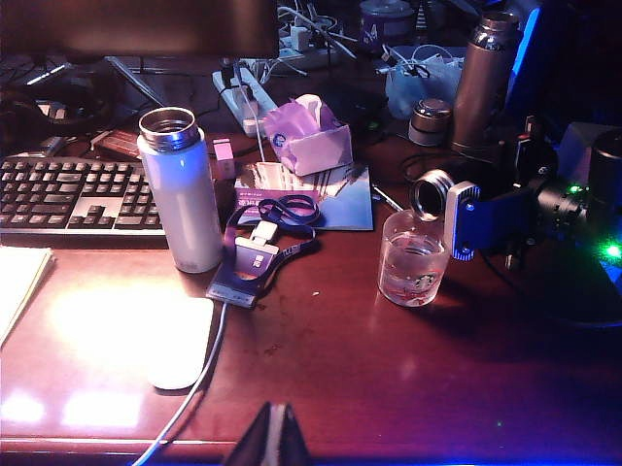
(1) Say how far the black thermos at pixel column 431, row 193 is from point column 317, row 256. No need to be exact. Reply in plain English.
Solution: That's roughly 8 in.
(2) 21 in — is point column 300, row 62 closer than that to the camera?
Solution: No
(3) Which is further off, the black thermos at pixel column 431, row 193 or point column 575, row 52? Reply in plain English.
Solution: My answer is point column 575, row 52.
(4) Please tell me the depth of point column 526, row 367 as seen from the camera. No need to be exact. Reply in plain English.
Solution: The camera is 19 in from point column 526, row 367.
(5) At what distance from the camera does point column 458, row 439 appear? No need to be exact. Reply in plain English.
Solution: Estimated at 17 in.
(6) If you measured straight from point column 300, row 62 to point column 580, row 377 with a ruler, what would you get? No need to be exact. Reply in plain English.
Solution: About 32 in.
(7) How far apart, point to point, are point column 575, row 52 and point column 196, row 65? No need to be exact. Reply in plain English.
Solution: The distance is about 32 in.
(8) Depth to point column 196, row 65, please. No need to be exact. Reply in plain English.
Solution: 40 in, roughly.
